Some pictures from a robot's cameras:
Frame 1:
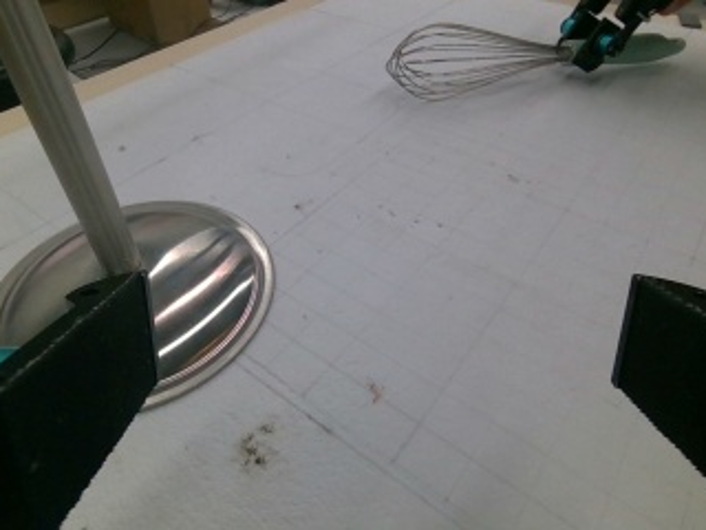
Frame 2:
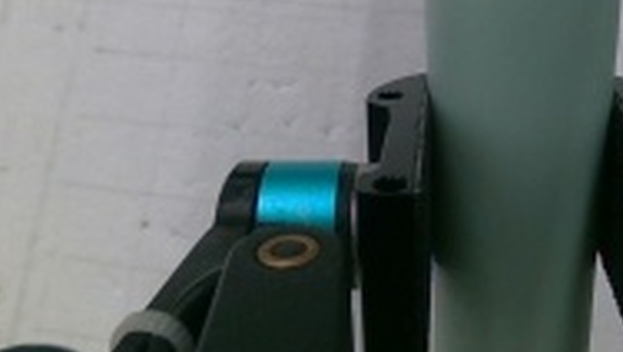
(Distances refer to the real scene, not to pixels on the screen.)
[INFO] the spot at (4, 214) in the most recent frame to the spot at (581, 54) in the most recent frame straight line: 188 millimeters
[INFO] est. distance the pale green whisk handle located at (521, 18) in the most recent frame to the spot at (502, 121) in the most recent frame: 11 millimeters
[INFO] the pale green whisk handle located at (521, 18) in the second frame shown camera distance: 74 millimeters
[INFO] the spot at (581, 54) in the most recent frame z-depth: 74 millimeters
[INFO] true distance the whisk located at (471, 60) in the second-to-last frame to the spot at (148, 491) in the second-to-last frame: 445 millimeters
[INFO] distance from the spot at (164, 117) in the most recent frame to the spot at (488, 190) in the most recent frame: 149 millimeters
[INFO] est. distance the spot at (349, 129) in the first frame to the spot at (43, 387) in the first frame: 336 millimeters
